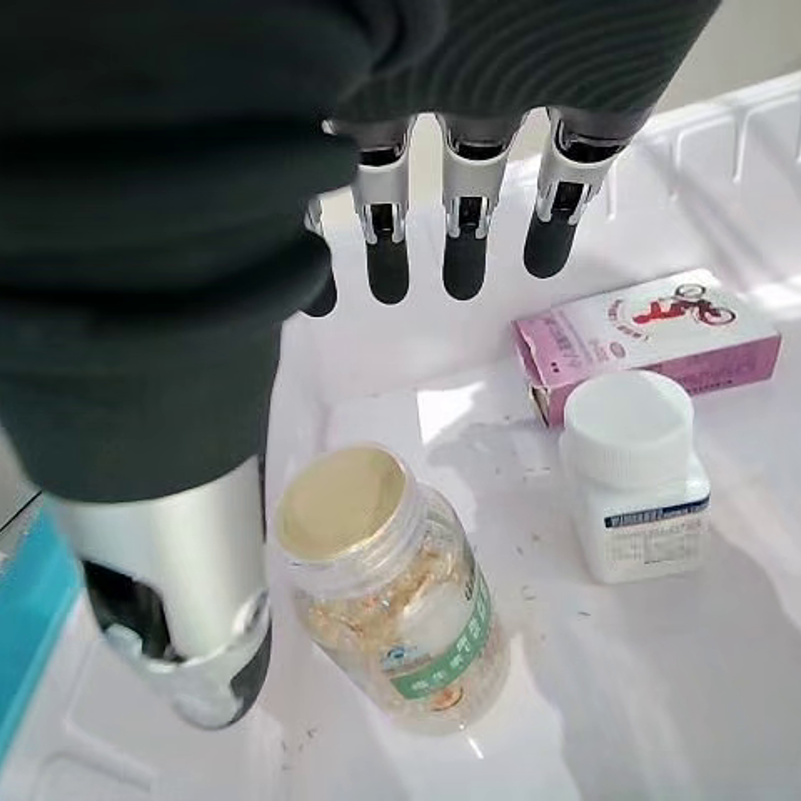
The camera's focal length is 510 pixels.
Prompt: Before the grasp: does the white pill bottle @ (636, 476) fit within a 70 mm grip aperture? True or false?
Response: true

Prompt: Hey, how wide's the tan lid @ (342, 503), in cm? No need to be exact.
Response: Somewhere near 3 cm.

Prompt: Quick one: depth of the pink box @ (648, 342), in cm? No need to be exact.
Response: About 24 cm from the camera.

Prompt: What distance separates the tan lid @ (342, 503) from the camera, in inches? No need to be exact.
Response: Maybe 5 in.

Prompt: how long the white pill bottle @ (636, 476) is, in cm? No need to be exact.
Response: 7 cm end to end.

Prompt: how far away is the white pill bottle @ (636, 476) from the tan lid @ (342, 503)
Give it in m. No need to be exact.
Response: It comes to 0.09 m.

